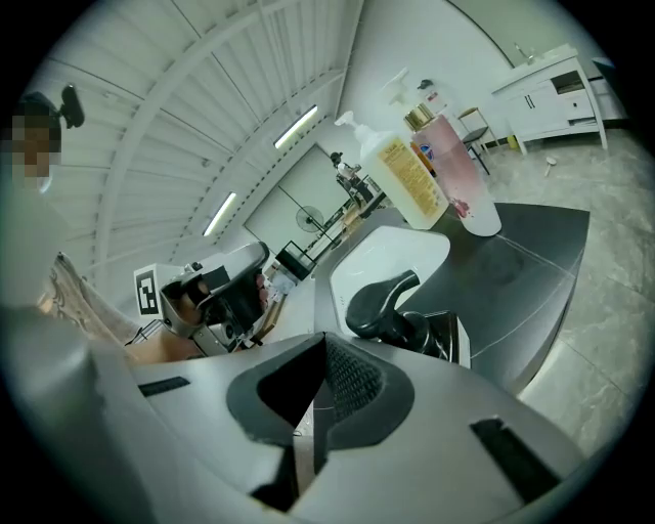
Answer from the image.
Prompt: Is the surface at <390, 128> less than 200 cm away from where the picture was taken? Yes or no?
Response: No.

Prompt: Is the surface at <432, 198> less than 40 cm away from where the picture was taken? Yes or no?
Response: Yes.

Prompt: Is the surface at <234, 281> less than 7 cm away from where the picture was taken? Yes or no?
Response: No.

